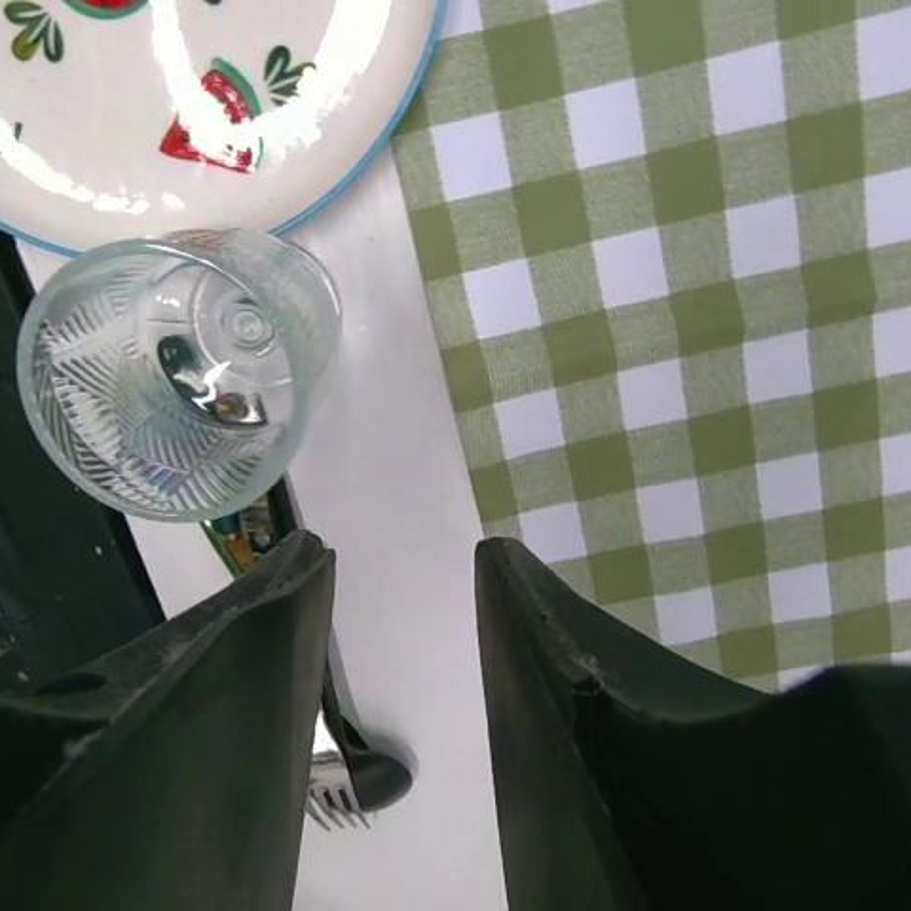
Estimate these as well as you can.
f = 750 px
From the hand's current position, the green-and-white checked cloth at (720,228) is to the right.
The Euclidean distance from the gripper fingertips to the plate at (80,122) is 19.8 cm.
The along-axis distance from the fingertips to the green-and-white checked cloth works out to 14.8 cm.
